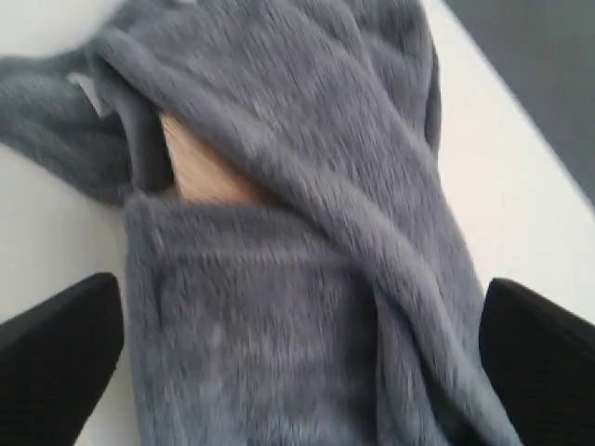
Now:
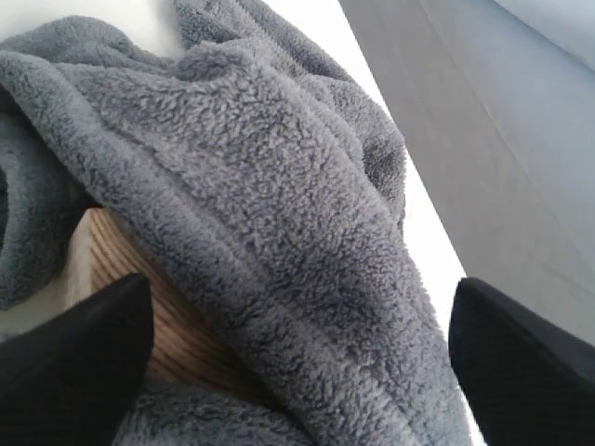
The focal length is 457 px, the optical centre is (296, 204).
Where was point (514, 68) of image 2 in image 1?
out of view
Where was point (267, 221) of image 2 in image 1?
[267, 100]
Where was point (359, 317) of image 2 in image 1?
[337, 147]
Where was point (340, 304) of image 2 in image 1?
[324, 142]
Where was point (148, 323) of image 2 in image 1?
on the gripper
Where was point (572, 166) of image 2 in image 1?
out of view
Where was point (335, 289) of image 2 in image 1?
[319, 133]
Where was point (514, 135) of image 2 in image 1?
out of view
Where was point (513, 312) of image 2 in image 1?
on the gripper
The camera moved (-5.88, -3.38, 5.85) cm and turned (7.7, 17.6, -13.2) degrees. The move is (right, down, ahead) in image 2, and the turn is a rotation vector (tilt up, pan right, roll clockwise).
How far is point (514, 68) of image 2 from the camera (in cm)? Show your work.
Match in image 1: out of view, so can't triangulate
Depth ≈ 69.1 cm
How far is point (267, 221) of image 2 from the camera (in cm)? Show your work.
Match in image 1: (267, 100)
Lens distortion: small
With the camera's turn undone = (267, 100) rotated by (-7.7, -17.6, 13.2) degrees = (141, 138)
Disparity in x = 141 - 267 = -126 px
Pixels from centre = 141 - 296 = -155 px
Depth = (focal length × move right - pixels from centre × move ahead) / disparity = (457 × (-5.88) - (-155) × 5.85) / (-126) = (-2687.16 - (-906.75)) / (-126) = -1780.41 / (-126) = 14.1 cm
